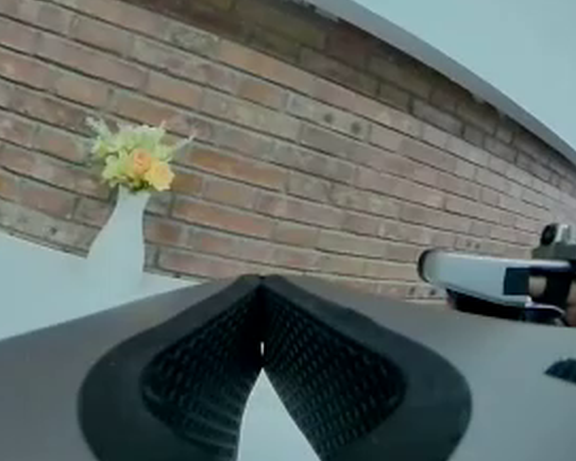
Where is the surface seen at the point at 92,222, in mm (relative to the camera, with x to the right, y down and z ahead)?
(-394, 2, 599)

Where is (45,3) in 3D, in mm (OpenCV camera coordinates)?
(-472, -404, 405)

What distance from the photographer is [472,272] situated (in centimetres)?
22.3

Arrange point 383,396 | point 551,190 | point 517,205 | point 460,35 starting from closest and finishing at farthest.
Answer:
point 383,396, point 460,35, point 517,205, point 551,190

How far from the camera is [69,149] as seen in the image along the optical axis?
20.93 inches

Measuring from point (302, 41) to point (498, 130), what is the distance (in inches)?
32.08

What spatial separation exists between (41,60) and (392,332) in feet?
2.287

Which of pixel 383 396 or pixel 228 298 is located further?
pixel 228 298

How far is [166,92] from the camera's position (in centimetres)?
56.7

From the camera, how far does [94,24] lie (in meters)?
0.460

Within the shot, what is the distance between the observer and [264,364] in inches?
4.60

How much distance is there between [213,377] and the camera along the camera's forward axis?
3.48 inches

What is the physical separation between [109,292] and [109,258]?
0.209 ft

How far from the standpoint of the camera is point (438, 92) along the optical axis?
0.843 m

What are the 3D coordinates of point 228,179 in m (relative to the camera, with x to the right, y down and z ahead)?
(-0.128, -0.106, 0.681)

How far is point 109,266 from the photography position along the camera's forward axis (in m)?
0.529

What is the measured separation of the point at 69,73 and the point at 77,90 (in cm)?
3.8

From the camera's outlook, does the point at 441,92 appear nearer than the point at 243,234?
No

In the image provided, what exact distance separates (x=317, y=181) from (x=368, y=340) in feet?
2.337

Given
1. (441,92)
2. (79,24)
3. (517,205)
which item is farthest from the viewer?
(517,205)

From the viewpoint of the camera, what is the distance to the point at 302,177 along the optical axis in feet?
2.463

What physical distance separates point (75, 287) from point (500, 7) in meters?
1.234
